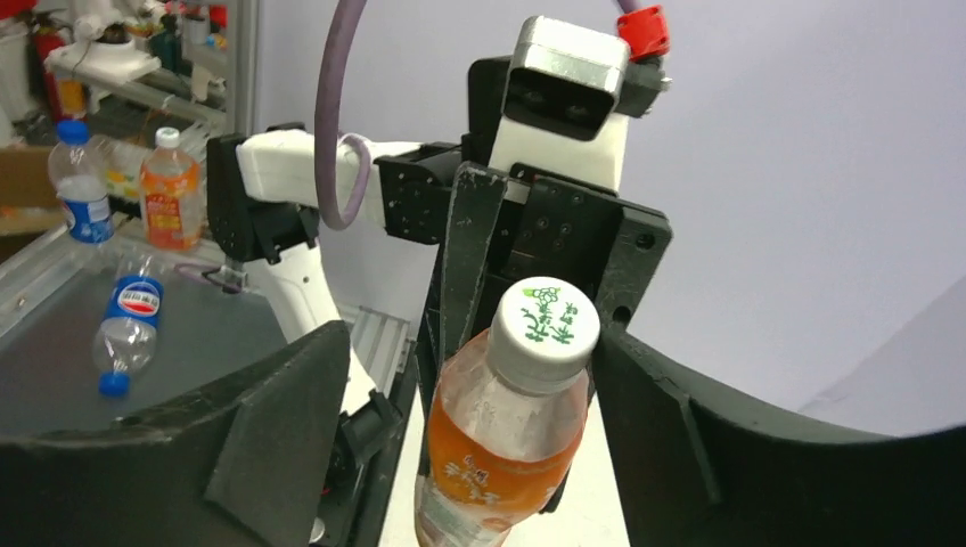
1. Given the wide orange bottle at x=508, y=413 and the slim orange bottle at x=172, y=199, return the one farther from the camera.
the slim orange bottle
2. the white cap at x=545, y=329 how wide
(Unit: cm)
2.7 cm
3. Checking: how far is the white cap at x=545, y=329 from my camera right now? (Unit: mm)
134 mm
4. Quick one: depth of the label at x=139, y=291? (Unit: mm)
695 mm
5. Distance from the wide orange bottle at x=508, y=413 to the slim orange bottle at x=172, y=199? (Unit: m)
0.798 m
